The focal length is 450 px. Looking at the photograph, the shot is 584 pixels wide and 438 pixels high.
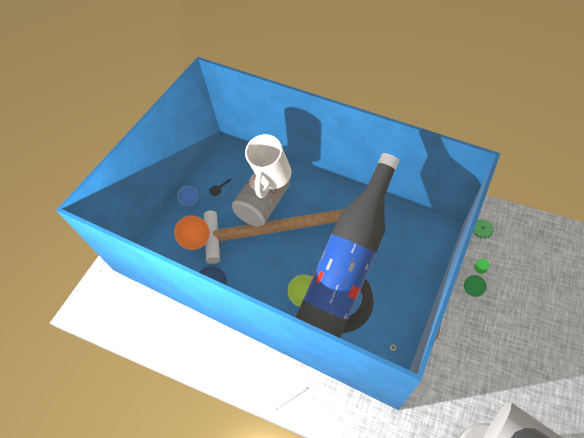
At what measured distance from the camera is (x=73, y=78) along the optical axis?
2360 millimetres

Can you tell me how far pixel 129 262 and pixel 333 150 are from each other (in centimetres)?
44.5

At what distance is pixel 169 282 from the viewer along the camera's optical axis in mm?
768

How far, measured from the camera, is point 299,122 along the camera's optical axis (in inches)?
35.72

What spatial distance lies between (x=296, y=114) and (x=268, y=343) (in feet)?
1.440

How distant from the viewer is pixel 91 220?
0.802 meters

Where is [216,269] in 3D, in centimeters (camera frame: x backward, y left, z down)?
(-84.1, 13.8, 9.4)

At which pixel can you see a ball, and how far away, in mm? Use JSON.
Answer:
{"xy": [474, 286], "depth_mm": 799}

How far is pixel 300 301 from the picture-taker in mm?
800

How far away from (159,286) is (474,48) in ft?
6.954

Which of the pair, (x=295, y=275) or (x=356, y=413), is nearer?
(x=356, y=413)

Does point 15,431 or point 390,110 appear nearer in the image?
point 15,431

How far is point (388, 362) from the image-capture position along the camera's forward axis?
0.565 m

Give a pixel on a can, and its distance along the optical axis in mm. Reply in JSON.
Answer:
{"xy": [255, 205], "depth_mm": 858}

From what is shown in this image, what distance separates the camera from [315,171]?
1.006 metres

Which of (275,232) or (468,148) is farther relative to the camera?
(275,232)

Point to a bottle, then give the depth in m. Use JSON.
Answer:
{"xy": [348, 255], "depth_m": 0.667}

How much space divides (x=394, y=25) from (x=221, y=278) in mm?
2075

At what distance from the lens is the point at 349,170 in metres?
0.953

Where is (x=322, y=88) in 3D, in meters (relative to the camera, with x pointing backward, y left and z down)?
(-2.199, -0.151, -0.639)
